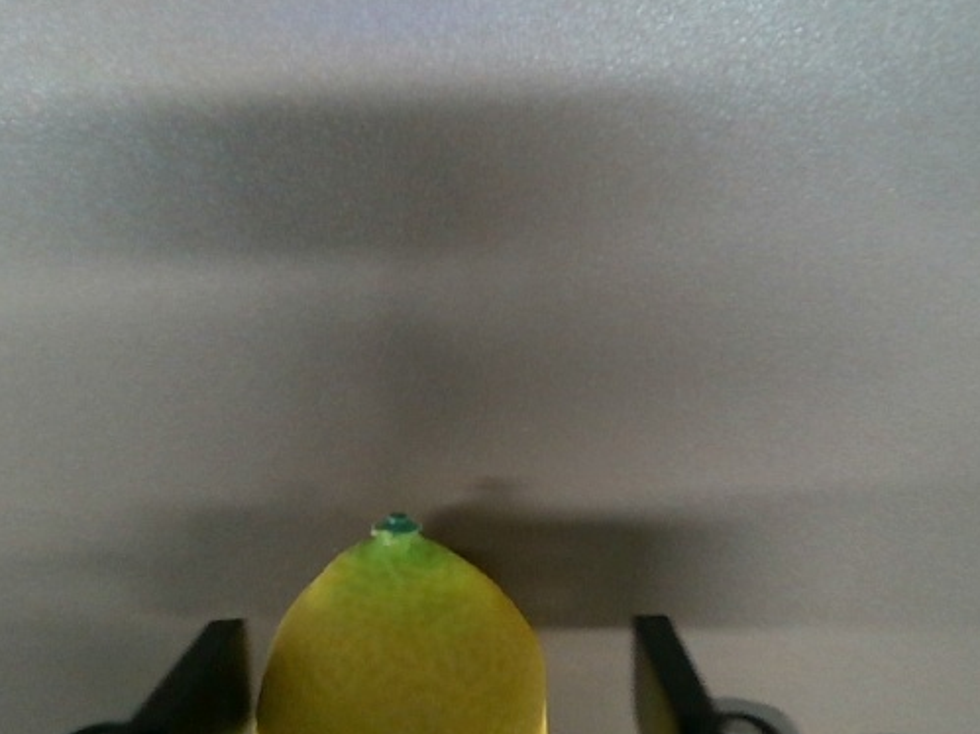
<question>How far apart are the jaw tips and the lemon? Round it. Don't use digits.</question>
<answer>three centimetres</answer>
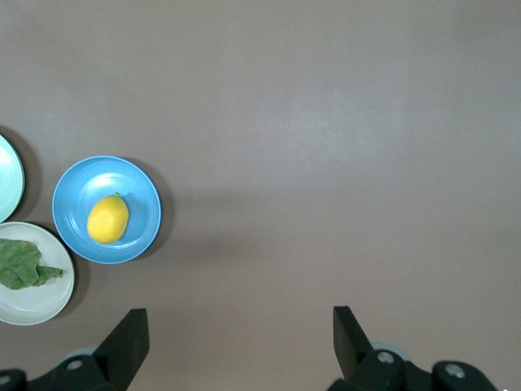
<question>How far apart are the jaw tips and the lemon? Round it. Don't use digits.</question>
<answer>forty-four centimetres</answer>
